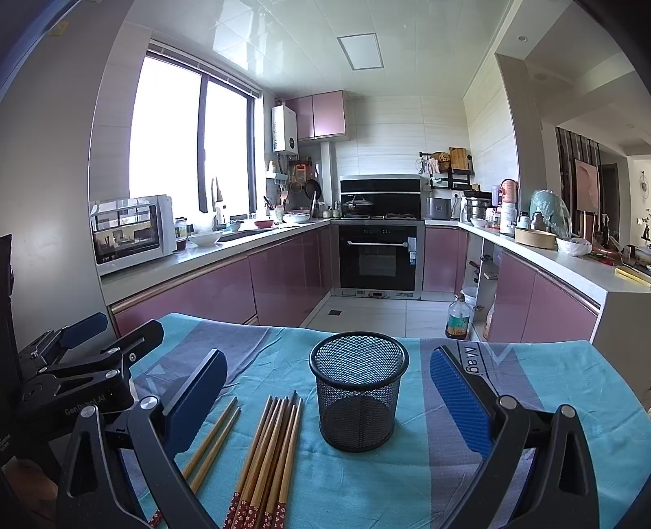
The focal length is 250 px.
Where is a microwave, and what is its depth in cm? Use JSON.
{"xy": [132, 230], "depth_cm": 68.5}
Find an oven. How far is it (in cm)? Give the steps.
Location: (381, 254)
Edges: (338, 257), (422, 260)
Apparent span = √((422 - 338)² + (260 - 257)²) = 84 px
Real span ≈ 83.0 cm
Depth = focal length · real span / apparent span = 250 · 83.0 / 84 = 247.0 cm
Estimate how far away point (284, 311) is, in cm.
157.7
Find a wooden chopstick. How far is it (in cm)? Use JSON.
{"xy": [269, 401], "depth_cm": 28.0}
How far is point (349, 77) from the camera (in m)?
1.88
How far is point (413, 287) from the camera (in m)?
2.37
